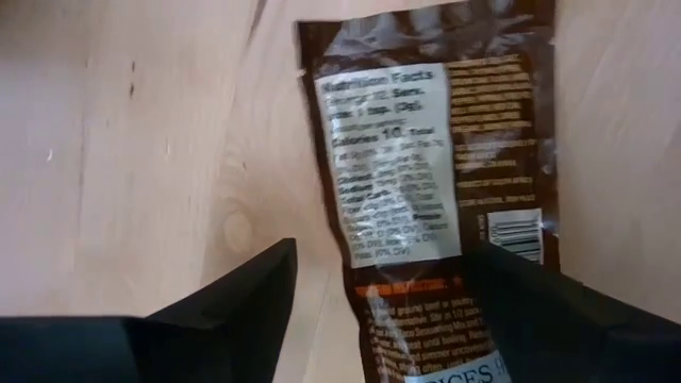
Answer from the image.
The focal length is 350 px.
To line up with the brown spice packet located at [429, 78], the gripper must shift right.
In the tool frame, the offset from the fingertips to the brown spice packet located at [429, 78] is 1.6 cm right, 5.3 cm up and 1.5 cm forward.
